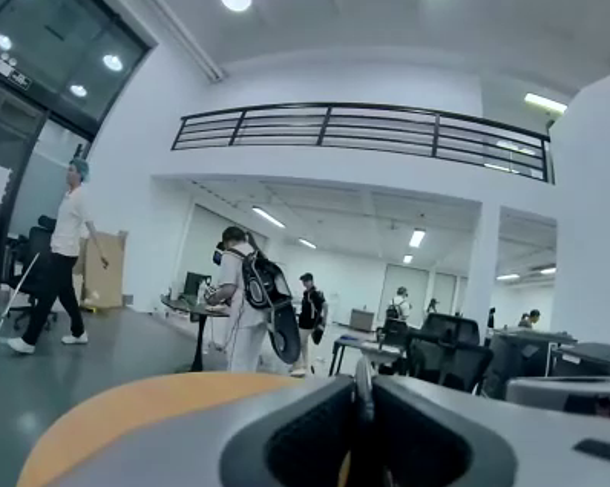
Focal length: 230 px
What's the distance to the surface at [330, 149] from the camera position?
2.761 m

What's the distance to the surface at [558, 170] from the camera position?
1.645 m

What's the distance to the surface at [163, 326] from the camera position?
3.539 m

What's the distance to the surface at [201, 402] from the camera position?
0.579 m

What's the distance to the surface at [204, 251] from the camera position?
5.352 m

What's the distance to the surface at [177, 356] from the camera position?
2.619 m

